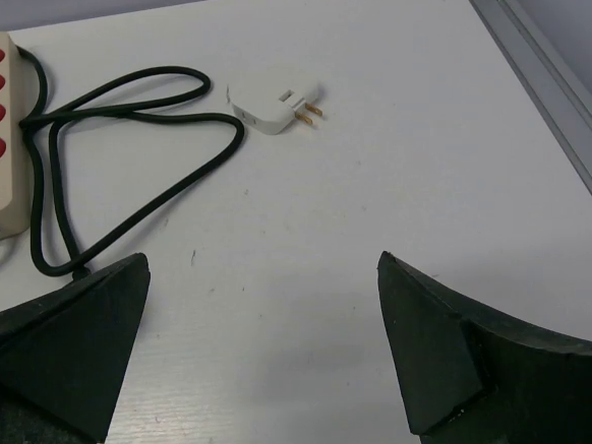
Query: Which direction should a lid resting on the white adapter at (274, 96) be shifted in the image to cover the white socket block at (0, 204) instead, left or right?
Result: left
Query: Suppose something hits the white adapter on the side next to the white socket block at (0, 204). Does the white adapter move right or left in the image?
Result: right
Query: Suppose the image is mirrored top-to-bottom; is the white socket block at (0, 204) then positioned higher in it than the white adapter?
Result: yes
